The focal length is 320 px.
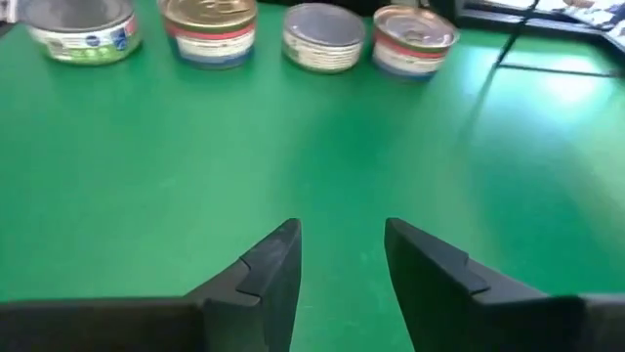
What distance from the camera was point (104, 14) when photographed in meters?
0.270

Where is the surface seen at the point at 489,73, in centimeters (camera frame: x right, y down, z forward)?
(20.3, -12.1, 37.3)

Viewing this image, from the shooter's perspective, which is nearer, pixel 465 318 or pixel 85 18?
pixel 465 318

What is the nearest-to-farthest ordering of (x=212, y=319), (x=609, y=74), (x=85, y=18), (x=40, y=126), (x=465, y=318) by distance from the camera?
(x=212, y=319)
(x=465, y=318)
(x=40, y=126)
(x=85, y=18)
(x=609, y=74)

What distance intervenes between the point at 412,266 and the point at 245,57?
0.921 ft

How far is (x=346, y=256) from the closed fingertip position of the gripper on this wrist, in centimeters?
9.2

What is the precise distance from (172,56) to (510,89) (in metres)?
0.364

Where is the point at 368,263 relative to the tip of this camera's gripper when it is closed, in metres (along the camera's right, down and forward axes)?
(0.020, 0.035, 0.085)

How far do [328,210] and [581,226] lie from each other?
196 mm

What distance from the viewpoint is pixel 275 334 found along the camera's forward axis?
6.8 cm

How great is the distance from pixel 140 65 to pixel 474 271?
1.040ft

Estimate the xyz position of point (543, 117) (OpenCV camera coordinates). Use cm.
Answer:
(23.6, -6.1, 33.0)

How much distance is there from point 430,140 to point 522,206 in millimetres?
89

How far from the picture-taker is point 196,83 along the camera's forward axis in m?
0.281

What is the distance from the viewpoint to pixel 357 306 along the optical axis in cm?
17.6

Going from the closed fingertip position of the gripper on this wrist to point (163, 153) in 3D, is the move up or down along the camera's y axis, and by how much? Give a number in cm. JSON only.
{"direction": "up", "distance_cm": 3.5}

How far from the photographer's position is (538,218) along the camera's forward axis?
0.781 feet

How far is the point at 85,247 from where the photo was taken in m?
0.174

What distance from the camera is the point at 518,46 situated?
0.435 metres

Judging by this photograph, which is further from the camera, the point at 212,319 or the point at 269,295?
the point at 269,295

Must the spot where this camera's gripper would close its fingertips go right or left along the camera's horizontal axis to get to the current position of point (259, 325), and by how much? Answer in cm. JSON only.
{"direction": "left", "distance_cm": 2.1}

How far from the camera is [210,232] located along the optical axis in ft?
0.629

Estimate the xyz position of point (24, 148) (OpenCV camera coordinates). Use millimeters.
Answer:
(-197, -18, 210)

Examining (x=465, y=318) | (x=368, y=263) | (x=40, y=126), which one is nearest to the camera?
(x=465, y=318)

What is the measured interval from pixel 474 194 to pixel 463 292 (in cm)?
20.7

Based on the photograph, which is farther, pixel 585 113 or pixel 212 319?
pixel 585 113

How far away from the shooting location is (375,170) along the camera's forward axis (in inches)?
9.66
